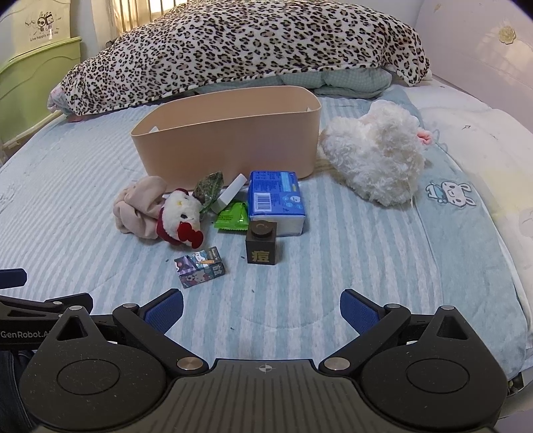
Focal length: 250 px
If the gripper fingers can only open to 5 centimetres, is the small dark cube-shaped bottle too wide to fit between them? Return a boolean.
False

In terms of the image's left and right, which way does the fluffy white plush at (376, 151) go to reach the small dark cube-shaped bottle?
Left

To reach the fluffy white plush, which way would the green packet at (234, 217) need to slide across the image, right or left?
Right

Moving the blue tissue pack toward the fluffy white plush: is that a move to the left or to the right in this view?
Right

